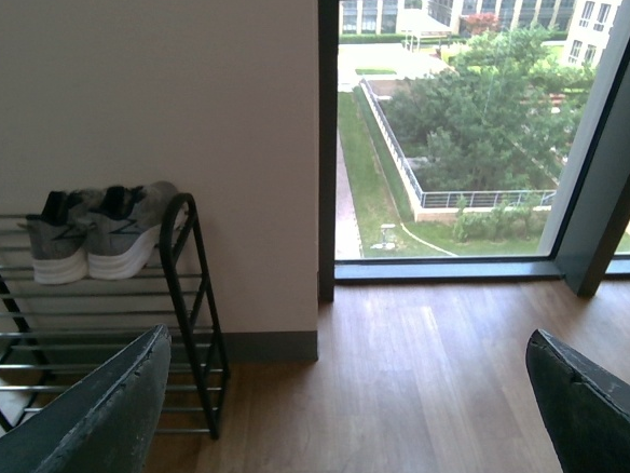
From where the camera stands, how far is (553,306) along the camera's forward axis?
1284mm

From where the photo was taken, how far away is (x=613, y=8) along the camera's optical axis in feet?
3.207

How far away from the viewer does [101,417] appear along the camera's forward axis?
71 millimetres

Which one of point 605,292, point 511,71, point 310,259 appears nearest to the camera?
point 310,259

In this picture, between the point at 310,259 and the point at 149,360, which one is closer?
the point at 149,360

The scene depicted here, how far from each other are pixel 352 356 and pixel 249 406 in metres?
0.288

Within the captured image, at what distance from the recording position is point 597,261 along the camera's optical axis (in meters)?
1.235

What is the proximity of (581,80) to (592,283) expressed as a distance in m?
0.603

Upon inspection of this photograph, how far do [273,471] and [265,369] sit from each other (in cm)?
25.0

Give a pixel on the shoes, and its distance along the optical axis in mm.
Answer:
(91,235), 599 mm

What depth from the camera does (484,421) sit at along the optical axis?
0.955 m

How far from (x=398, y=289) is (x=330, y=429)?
53.1 centimetres

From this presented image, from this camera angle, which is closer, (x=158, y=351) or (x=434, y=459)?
(x=158, y=351)

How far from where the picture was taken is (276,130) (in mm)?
679

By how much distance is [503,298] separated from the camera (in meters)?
1.305

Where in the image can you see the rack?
(190, 305)

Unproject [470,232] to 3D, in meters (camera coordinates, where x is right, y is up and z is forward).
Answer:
(0.472, 0.011, 1.299)

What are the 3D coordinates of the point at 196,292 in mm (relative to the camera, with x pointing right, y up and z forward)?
(-212, -100, 768)

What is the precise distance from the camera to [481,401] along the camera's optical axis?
999 mm
